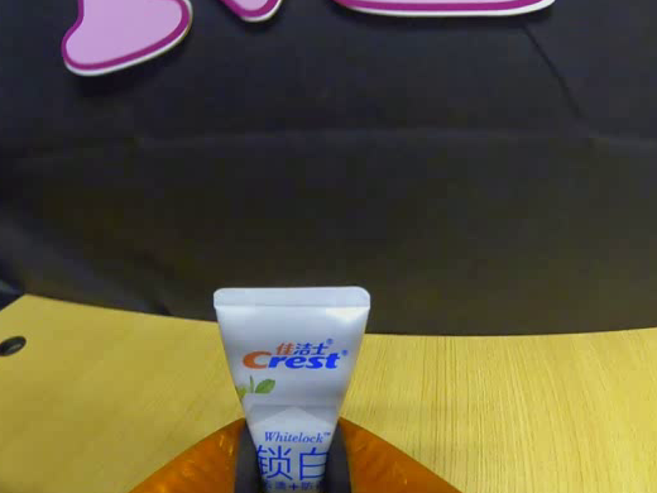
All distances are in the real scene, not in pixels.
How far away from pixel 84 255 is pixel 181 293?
0.450 ft

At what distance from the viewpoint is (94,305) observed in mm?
520

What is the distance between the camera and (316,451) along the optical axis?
0.372ft

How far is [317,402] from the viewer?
11.3 centimetres

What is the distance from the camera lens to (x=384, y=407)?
318 mm

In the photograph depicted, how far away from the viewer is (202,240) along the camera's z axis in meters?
0.36

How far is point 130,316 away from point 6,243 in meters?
0.23

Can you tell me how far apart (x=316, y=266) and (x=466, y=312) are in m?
0.15

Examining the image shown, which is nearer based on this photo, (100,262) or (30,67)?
(30,67)

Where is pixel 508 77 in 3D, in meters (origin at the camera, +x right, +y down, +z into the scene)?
(0.119, -0.121, 0.224)

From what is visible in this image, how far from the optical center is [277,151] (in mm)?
287

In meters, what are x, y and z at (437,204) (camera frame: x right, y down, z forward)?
(0.082, -0.035, 0.293)

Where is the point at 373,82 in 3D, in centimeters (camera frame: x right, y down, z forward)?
(3.1, -11.9, 24.3)

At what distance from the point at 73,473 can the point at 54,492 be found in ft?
0.10

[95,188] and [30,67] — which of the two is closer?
[30,67]

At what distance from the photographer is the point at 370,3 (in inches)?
8.19

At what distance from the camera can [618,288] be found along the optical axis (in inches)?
12.08

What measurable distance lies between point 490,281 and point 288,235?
0.588 ft

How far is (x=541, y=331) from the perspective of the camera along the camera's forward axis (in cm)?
36.0

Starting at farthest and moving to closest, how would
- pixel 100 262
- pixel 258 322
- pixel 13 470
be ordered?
pixel 100 262
pixel 13 470
pixel 258 322

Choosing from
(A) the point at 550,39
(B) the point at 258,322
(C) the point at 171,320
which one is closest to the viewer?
(B) the point at 258,322

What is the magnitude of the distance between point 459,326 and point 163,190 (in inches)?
12.24
